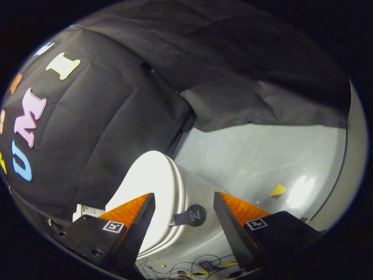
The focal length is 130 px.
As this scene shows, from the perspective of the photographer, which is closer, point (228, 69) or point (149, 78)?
point (228, 69)

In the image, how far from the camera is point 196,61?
0.516 m

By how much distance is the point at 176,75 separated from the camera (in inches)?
25.74

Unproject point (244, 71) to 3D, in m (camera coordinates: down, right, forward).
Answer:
(-0.347, 0.257, 0.442)

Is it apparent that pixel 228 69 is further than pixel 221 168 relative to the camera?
No

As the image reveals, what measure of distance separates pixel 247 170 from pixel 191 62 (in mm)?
655

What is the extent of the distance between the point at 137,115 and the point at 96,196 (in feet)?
2.209

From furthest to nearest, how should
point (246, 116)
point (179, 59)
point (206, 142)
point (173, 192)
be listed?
point (206, 142)
point (246, 116)
point (179, 59)
point (173, 192)

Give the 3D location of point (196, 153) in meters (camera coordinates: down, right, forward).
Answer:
(0.095, 0.065, 0.762)

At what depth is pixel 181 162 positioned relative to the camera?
2.657ft

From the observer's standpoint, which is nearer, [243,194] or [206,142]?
[243,194]

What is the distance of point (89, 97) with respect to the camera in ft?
1.602

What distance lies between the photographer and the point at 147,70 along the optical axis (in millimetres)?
632

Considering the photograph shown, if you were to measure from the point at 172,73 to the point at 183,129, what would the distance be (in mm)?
453

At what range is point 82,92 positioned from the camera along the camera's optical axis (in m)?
0.459

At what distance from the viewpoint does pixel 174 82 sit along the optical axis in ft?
2.350

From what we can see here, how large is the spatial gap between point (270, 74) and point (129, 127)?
29.88 inches

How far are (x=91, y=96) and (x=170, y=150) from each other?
645 mm

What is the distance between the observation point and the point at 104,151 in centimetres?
60.7

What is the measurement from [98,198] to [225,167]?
33.31 inches

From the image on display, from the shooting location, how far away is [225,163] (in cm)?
60.4

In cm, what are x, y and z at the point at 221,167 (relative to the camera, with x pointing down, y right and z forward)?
(15.4, 17.9, 60.9)

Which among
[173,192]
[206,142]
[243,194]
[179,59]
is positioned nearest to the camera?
[173,192]
